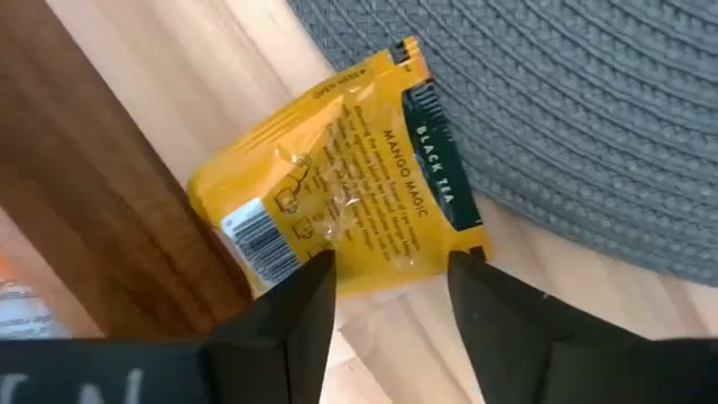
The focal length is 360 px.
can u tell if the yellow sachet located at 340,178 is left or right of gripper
left
